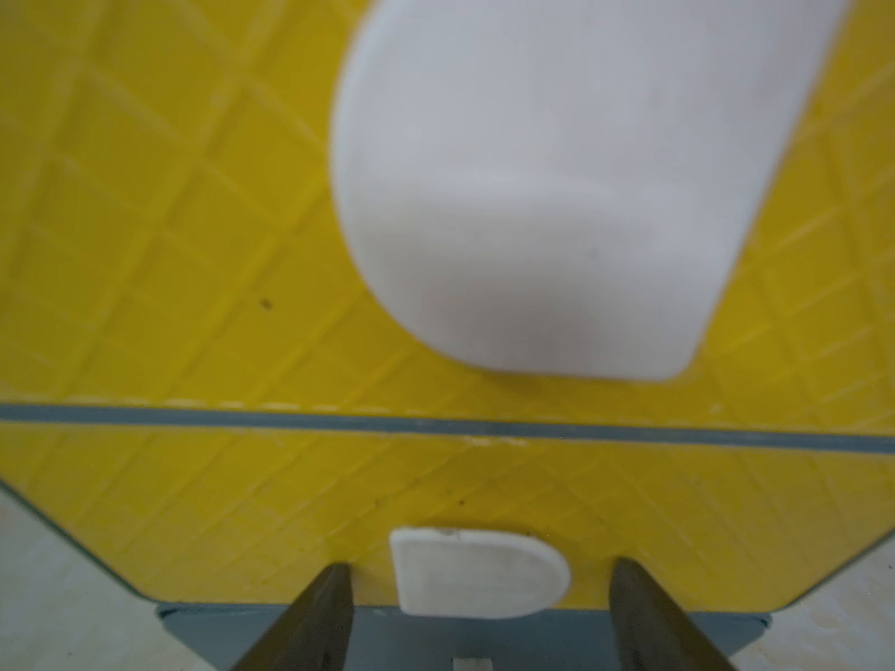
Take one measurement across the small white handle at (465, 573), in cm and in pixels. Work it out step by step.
Actual size ~ 4.2 cm
Edges: (394, 570), (571, 578)
Apparent size = sqrt((571 - 394)**2 + (578 - 570)**2) = 177 px
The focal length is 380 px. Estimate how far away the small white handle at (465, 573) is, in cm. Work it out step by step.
Depth = focal length * actual size / apparent size = 380 * 4.2 / 177 = 9.0 cm
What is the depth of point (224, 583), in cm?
9.8
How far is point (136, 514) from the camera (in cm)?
8.2
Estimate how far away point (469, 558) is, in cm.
8.5
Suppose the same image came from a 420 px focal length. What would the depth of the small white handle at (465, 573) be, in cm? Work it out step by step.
Depth = focal length * actual size / apparent size = 420 * 4.2 / 177 = 10.0 cm
